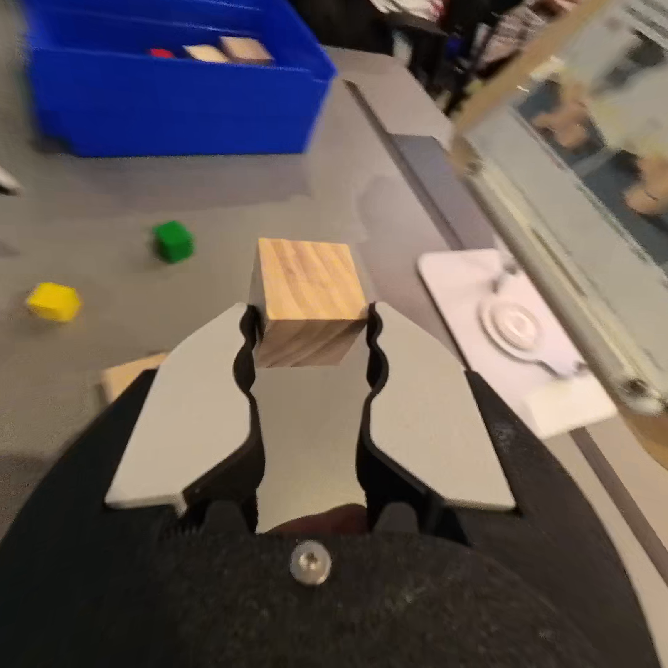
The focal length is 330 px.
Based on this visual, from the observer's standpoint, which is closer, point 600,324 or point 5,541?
point 5,541

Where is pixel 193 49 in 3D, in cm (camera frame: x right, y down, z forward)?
(-18.5, -36.9, 41.9)

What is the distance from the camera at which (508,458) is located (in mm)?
72

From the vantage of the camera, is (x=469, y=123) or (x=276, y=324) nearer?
(x=276, y=324)

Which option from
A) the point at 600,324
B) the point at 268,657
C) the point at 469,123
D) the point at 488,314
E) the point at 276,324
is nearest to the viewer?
the point at 268,657

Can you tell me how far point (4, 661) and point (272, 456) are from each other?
0.712 ft

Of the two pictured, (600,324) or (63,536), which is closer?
(63,536)

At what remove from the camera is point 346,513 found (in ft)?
0.83

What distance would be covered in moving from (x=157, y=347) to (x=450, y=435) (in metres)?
0.25

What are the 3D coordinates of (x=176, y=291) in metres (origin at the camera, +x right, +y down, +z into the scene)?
(-0.143, -0.039, 0.292)

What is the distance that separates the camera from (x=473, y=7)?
1.97 metres

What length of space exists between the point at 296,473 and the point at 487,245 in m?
0.39

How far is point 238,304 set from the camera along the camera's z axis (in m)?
0.12

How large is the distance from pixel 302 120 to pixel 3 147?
311mm

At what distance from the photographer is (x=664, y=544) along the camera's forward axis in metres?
0.32

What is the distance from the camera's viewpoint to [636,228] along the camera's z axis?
227mm

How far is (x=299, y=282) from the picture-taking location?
124mm

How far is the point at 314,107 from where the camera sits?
1.279 feet

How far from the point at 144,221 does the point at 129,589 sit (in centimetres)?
34.9

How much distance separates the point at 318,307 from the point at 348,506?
196mm

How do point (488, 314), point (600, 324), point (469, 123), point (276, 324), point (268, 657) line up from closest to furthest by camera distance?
point (268, 657) < point (276, 324) < point (600, 324) < point (469, 123) < point (488, 314)

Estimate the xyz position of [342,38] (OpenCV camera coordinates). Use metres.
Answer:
(0.020, -0.884, 0.996)

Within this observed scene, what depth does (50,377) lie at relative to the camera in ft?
0.75
